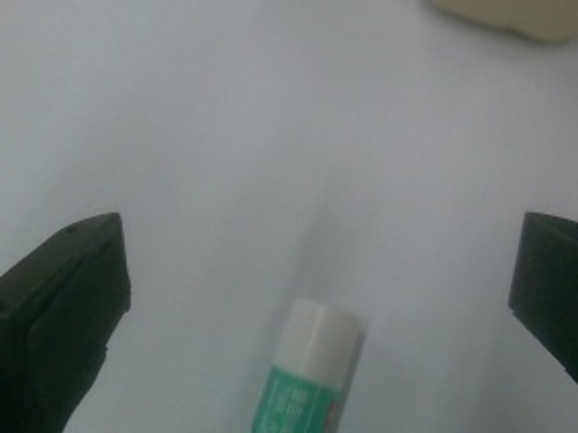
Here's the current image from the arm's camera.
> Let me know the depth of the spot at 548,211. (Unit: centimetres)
Approximately 18.0 cm.
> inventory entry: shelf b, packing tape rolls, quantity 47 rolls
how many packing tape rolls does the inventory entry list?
it lists 47 rolls of packing tape.
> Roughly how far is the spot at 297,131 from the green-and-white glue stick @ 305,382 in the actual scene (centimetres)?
They're about 11.0 cm apart.
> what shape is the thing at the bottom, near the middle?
it's a cylinder, like a short tube.
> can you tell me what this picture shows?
a close-up of a green and white tube that looks like a glue stick on a pale surface, with dark gripper fingers at the left and right and part of a beige object at the top right.
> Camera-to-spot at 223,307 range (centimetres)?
Looks like 18.5 cm.
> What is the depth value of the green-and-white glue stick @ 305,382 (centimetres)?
Somewhere near 15.0 cm.
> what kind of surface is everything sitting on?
a plain, pale surface
